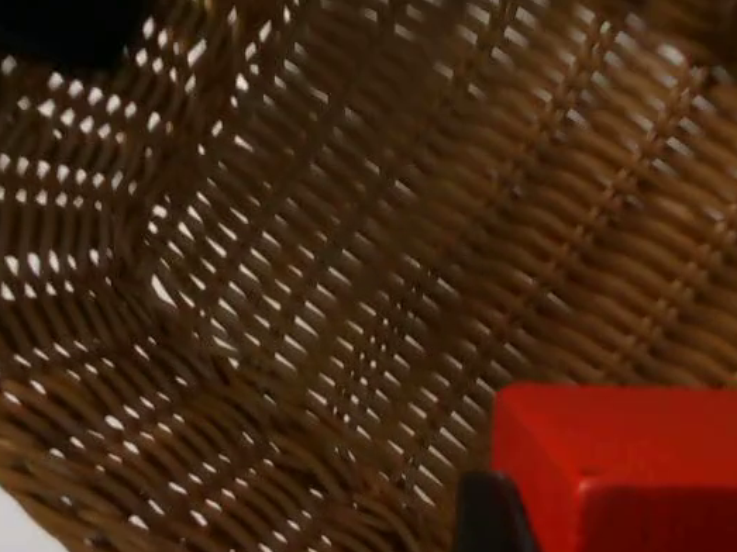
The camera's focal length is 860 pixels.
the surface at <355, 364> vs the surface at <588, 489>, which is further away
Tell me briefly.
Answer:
The surface at <355, 364> lies farther out.
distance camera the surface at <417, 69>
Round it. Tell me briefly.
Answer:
Its depth is about 26 centimeters.
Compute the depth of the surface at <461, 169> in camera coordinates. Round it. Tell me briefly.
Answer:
The depth is 26 centimeters.
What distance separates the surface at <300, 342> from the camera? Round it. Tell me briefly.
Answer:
26 centimeters, roughly.
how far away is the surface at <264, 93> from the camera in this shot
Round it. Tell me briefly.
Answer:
Estimated at 27 centimeters.
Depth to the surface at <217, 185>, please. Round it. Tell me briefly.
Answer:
27 centimeters.
